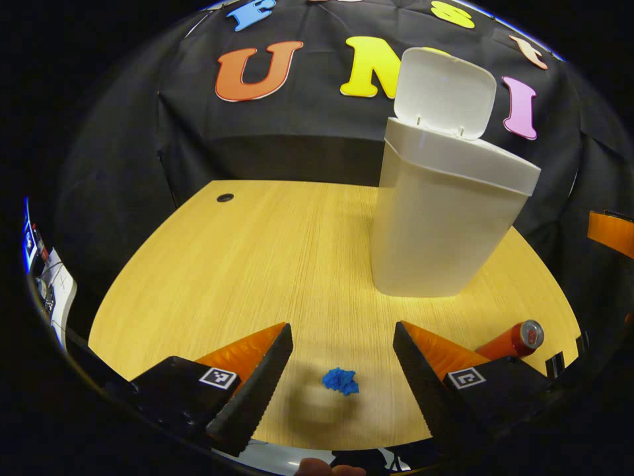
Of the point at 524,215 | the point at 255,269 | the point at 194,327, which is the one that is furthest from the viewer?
the point at 524,215

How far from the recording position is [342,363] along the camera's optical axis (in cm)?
20.6

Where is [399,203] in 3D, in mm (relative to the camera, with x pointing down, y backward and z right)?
(-41, -201, 83)

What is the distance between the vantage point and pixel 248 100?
484 mm

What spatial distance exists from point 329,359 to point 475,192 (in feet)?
0.863

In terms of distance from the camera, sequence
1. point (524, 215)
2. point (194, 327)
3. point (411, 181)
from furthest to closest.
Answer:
point (524, 215) > point (194, 327) > point (411, 181)

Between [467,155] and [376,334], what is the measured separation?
0.254 m

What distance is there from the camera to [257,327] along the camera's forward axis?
0.247m

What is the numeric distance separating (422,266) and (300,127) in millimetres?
531

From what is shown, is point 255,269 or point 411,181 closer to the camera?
point 411,181

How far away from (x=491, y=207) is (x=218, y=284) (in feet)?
1.268

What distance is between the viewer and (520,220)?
1.726 ft

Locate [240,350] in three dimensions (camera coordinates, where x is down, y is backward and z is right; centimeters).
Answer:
(7.3, -10.2, -4.8)

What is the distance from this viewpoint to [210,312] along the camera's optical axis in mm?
259

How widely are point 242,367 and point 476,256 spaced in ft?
0.920

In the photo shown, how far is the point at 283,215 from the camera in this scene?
46.7 centimetres

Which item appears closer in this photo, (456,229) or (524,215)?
(456,229)

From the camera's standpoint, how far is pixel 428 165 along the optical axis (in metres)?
0.158

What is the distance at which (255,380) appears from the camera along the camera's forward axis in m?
0.076

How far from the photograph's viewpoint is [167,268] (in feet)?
1.051

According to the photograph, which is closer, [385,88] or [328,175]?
[385,88]

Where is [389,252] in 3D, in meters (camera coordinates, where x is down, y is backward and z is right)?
(0.021, -0.244, 0.088)

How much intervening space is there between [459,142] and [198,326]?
38.6 centimetres
